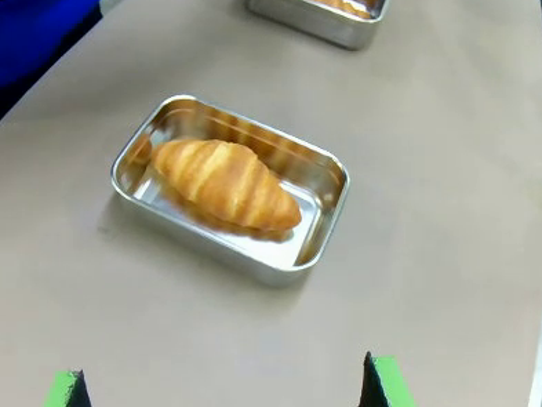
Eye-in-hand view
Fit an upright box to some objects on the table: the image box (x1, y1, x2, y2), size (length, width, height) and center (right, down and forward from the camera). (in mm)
- rectangular metal tray: [112, 95, 349, 286], [192, 127, 49], [-37, -10, 439] mm

